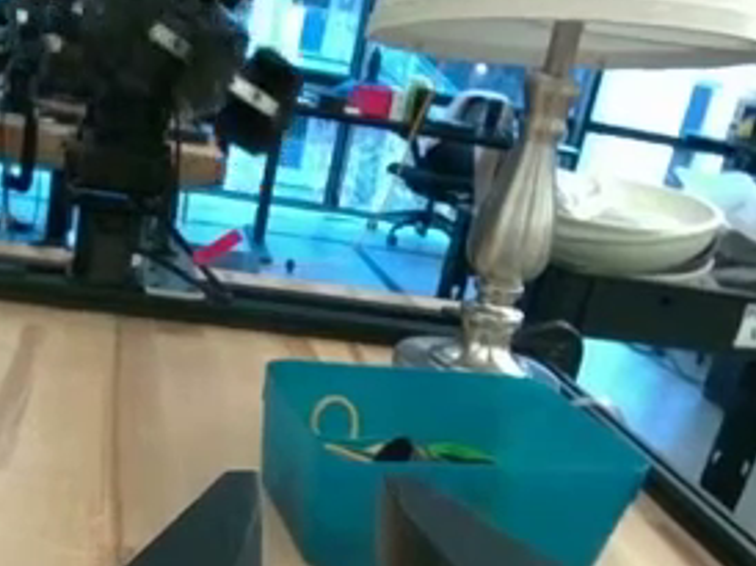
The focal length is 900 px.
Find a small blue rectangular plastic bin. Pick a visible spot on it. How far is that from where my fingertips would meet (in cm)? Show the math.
Where the fingertips would meet: at (340, 522), depth ≈ 10.9 cm
Small blue rectangular plastic bin: at (555, 487), depth ≈ 44.1 cm
Ahead = object depth − fingertip depth = 44.1 − 10.9 = 33.2 cm
Right of the fingertips ≈ 13.8 cm
Down from the fingertips ≈ 4.0 cm
Straight-line distance = √(ahead² + right² + down²) = √(33.2² + 13.8² + 4.0²) = 36.2 cm
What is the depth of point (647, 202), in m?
1.396
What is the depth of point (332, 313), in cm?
80.7
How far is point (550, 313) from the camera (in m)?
1.320
